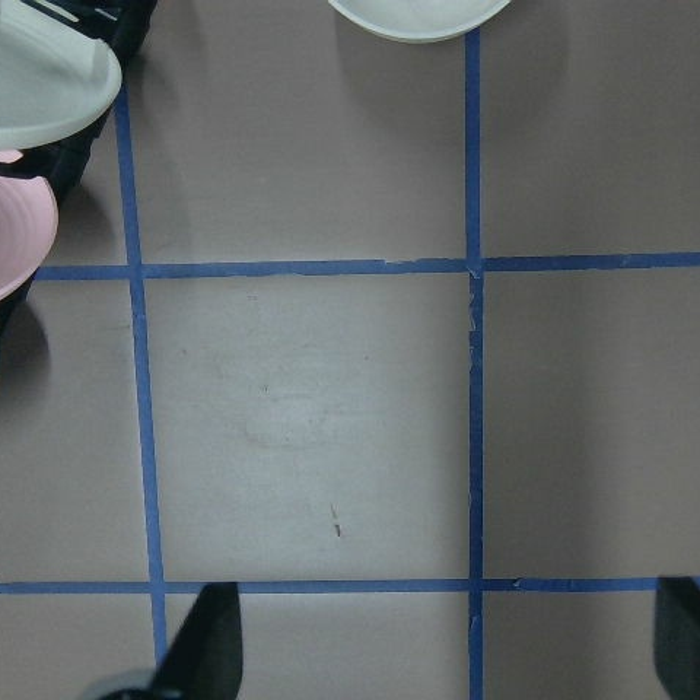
The sideways and vertical offset from the gripper's axis to the plate @ (12,79) is 0.241 metres left and 0.192 metres up.
The approach depth from the fingertips to the plate @ (12,79) is about 0.265 metres.
